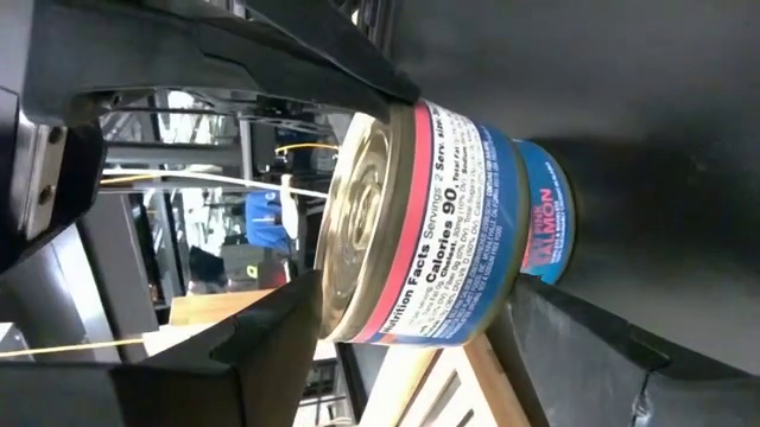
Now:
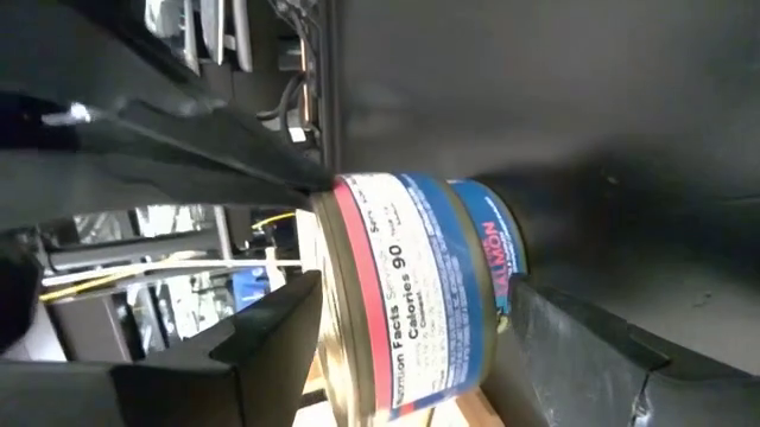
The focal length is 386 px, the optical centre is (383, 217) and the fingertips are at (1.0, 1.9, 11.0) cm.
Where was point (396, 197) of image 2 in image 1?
[469, 143]
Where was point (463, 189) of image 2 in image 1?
[525, 150]
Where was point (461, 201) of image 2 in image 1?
[523, 162]
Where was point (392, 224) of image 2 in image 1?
[457, 169]
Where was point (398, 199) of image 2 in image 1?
[471, 146]
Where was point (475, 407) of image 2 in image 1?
[483, 360]
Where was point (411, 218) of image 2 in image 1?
[476, 171]
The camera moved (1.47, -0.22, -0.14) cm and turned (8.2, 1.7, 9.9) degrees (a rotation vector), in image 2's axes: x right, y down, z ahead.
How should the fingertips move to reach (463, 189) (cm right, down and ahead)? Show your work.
Match in image 1: (525, 150)
Lens distortion: small
Without the rotation = (525, 150) rotated by (-8.2, -1.7, -9.9) degrees = (501, 184)
Parallax in x = 501 - 463 = 38 px
Pixels from centre = 501 - 383 = 118 px
Depth = (focal length * move right - pixels from centre * move ahead) / parallax = (386 * 1.47 - 118 * (-0.14)) / 38 = (567.42 - (-16.52)) / 38 = 583.94 / 38 = 15.4 cm
Right of the camera = (x - centre x) * depth / focal length = (463 - 383) * 15.4 / 386 = 3.2 cm
Down from the camera = (y - centre y) * depth / focal length = (189 - 217) * 15.4 / 386 = -1.1 cm
Offset = (right, down, depth) - fingertips = (3.2, -1.1, 15.4) - (1.0, 1.9, 11.0) = (2.2, -3.0, 4.4) cm
Between the fingers? no
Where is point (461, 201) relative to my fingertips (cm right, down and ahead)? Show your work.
Match in image 1: (523, 162)
Lens distortion: small
Without the rotation = (523, 162) rotated by (-8.2, -1.7, -9.9) degrees = (502, 196)
Parallax in x = 502 - 461 = 41 px
Pixels from centre = 502 - 383 = 119 px
Depth = (focal length * move right - pixels from centre * move ahead) / parallax = (386 * 1.47 - 119 * (-0.14)) / 41 = (567.42 - (-16.66)) / 41 = 584.08 / 41 = 14.2 cm
Right of the camera = (x - centre x) * depth / focal length = (461 - 383) * 14.2 / 386 = 2.9 cm
Down from the camera = (y - centre y) * depth / focal length = (201 - 217) * 14.2 / 386 = -0.6 cm
Offset = (right, down, depth) - fingertips = (2.9, -0.6, 14.2) - (1.0, 1.9, 11.0) = (1.9, -2.5, 3.2) cm
Between the fingers? no
